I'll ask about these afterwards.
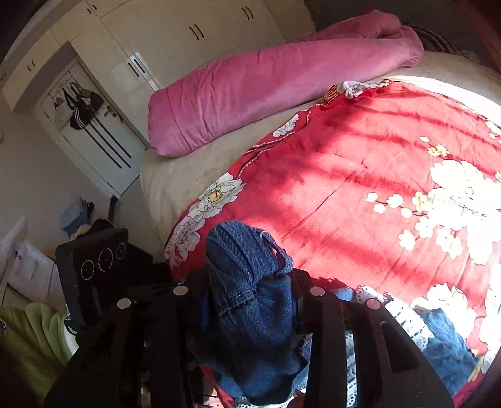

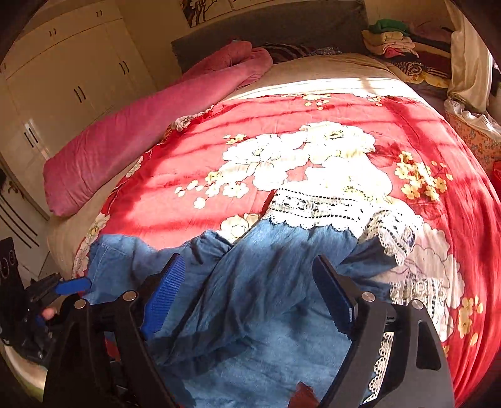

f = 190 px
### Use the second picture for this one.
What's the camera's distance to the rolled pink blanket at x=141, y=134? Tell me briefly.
Somewhere near 22.7 inches.

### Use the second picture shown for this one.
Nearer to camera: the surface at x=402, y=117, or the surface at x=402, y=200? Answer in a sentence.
The surface at x=402, y=200 is nearer.

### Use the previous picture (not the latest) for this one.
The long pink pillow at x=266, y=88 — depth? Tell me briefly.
18.3 inches.

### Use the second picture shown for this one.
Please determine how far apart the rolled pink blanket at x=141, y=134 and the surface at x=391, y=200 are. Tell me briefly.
Somewhere around 28.7 inches.

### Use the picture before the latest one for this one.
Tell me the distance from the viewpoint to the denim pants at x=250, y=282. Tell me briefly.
Around 3.7 inches.

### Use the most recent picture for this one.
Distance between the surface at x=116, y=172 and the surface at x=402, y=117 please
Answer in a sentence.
The distance is about 35.4 inches.

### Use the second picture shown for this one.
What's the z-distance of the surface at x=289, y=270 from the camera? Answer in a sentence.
The camera is 6.5 inches from the surface at x=289, y=270.

